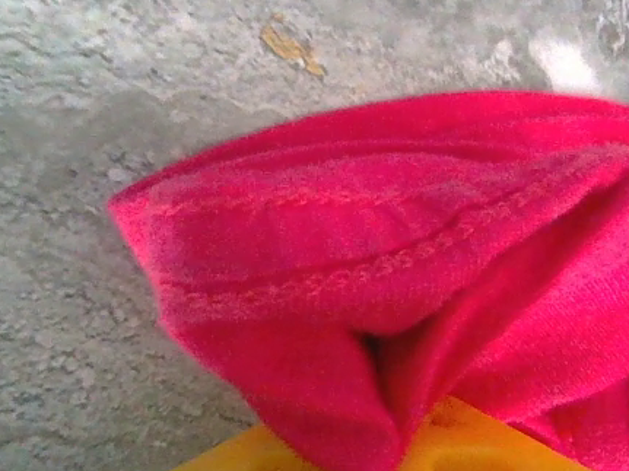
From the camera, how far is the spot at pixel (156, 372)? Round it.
That's 0.09 m.
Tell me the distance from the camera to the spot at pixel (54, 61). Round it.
That's 0.08 m.
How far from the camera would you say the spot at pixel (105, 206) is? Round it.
0.08 m or so.
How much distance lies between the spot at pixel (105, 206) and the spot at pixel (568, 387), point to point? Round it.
Best guess: 0.07 m.
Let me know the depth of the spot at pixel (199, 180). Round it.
Roughly 0.08 m.
